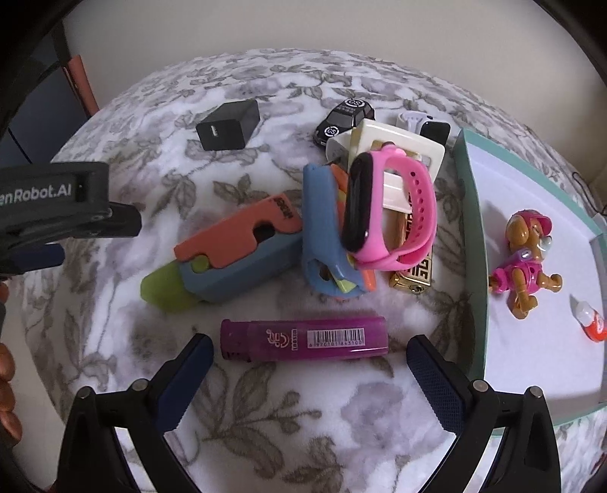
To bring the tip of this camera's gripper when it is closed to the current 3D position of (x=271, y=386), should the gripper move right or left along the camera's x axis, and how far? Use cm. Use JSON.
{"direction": "left", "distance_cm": 1.9}

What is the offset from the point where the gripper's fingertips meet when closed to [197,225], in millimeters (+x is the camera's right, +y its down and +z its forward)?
(-74, -64, 12)

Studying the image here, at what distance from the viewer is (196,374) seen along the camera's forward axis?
0.09 m

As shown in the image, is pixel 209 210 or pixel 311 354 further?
pixel 209 210

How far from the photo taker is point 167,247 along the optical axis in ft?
0.44

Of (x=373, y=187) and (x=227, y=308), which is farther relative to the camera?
(x=227, y=308)

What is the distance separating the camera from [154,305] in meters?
0.12

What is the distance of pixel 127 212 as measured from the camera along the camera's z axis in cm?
9.7

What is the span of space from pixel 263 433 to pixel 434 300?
11.6 centimetres

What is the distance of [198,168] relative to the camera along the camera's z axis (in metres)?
0.17

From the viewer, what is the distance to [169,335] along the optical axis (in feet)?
0.36

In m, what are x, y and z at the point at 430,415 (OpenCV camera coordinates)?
(0.064, 0.077, 0.092)

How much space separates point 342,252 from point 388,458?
0.11m

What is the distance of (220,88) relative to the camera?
0.23 m

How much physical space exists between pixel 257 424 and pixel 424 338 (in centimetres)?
9.0

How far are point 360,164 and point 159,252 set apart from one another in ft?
0.44

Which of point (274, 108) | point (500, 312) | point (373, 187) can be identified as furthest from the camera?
point (274, 108)

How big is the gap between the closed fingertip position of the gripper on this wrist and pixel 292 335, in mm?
29

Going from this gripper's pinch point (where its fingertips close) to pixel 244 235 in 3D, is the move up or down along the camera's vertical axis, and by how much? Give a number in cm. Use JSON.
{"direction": "up", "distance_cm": 5.3}

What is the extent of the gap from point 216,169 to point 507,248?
0.24m

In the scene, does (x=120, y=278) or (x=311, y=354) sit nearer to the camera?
(x=311, y=354)

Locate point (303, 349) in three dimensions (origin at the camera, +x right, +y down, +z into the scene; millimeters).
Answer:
(-2, 37, 100)

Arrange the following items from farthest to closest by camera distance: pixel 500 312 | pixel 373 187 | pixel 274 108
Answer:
pixel 274 108
pixel 500 312
pixel 373 187

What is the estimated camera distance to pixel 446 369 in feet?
0.24

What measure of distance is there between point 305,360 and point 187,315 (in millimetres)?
70

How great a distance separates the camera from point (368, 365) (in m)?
0.11

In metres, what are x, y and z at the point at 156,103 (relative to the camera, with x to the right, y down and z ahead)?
(-0.252, -0.273, 0.255)
